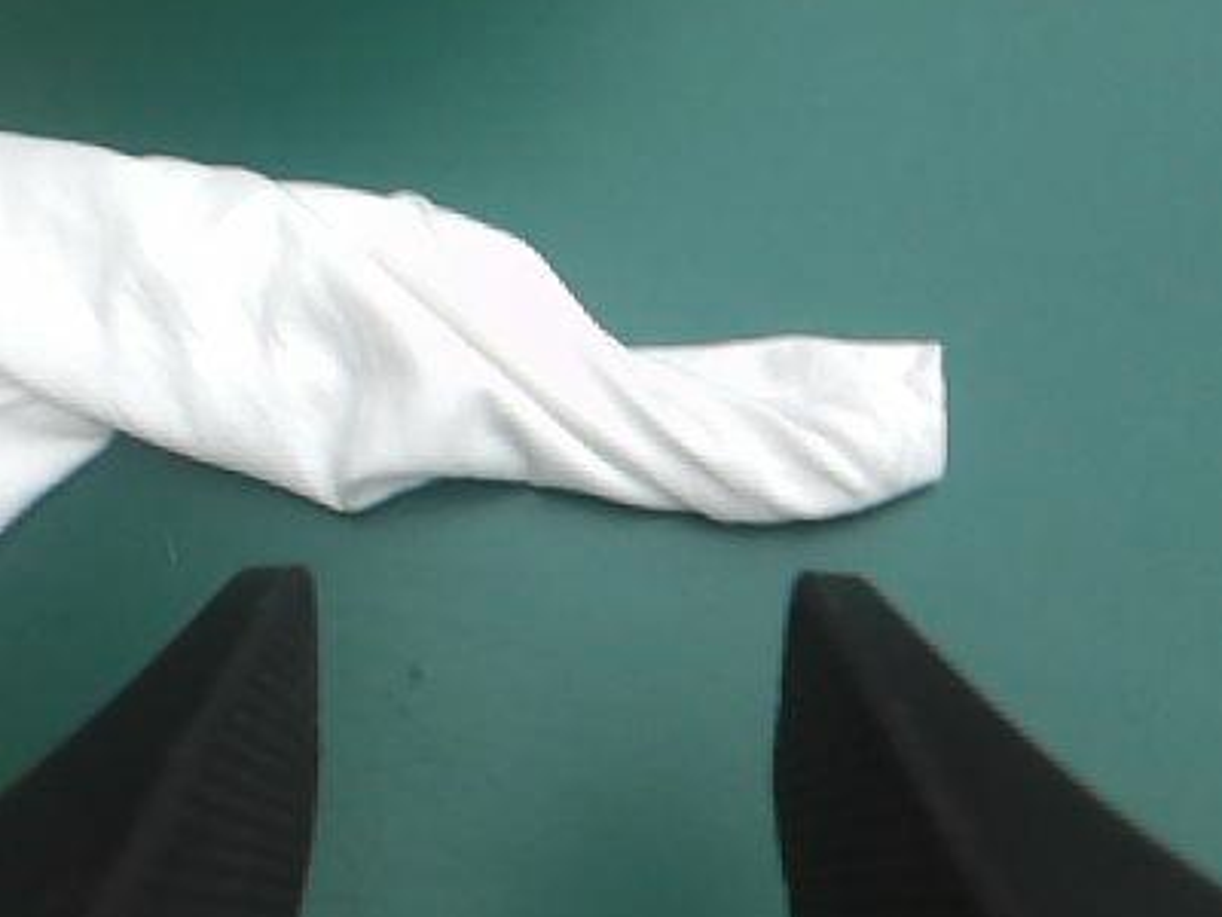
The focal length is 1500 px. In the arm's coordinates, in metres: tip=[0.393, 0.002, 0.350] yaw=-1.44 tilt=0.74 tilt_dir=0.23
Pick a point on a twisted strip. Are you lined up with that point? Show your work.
Twisted strip: at (780, 420)
Where the gripper would land if lowered vertically: (624, 808)
Offset right in the image ~ 0.041 m
Offset up in the image ~ 0.095 m
Image right, in the arm's axes = (cos(yaw), sin(yaw)) = (cos(-1.44), sin(-1.44)) = (0.130, -0.991)
Image up, in the arm's axes = (-sin(yaw), cos(yaw)) = (0.991, 0.130)
Move = offset right * image right + offset up * image up = 0.041 * (0.130, -0.991) + 0.095 * (0.991, 0.130) = (0.099, -0.028) m
New position = tip + move = (0.393, 0.002) + (0.099, -0.028) = (0.492, -0.026) m
Length of the move = sqrt(0.099**2 + (-0.028)**2) = 0.103 m
Lined up (within 0.02 m)? 0.103 >= 0.02, so no
